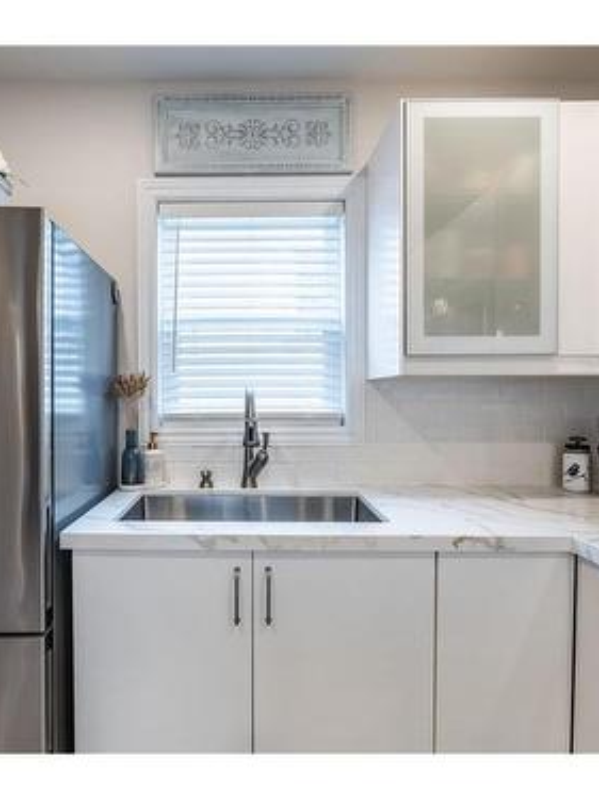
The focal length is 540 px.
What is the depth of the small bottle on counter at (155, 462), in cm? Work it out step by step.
Edge pixels: (155, 431), (155, 487)
True size ≈ 20.1 cm
Size in the image = 487 - 431 = 56 px
Depth = focal length * true size / size in the image = 540 * 20.1 / 56 = 193.8 cm
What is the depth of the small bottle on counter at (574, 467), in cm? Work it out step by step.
Edge pixels: (577, 435), (577, 492)
True size ≈ 20.3 cm
Size in the image = 492 - 435 = 57 px
Depth = focal length * true size / size in the image = 540 * 20.3 / 57 = 192.3 cm
